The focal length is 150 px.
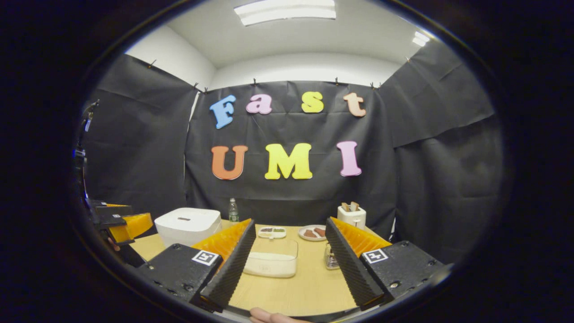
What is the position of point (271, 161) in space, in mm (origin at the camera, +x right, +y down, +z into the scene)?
(-124, -27, 1094)

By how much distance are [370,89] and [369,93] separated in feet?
0.277

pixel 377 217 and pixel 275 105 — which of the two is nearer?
pixel 377 217

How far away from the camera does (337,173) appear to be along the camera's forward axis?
1.013m

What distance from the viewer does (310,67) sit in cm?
150.4

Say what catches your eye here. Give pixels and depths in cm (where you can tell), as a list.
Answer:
- clear rice container [271, 262]
- chopstick holder [331, 258]
- cooker [185, 224]: 37.6 cm

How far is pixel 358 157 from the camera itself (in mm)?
1009

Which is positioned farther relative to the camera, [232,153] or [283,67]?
[283,67]

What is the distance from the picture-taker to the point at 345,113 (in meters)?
1.110

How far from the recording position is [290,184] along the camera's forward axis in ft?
3.432

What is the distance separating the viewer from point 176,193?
33.41 inches

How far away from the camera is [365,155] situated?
1.019 m

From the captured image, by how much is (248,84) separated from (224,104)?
0.349 m

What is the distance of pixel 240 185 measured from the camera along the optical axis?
104.9cm

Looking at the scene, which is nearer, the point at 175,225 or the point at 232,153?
the point at 175,225

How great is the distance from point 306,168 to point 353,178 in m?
0.373

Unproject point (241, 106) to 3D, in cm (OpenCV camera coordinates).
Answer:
(-42.7, -59.6, 115.6)

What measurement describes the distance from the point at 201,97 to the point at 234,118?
597mm
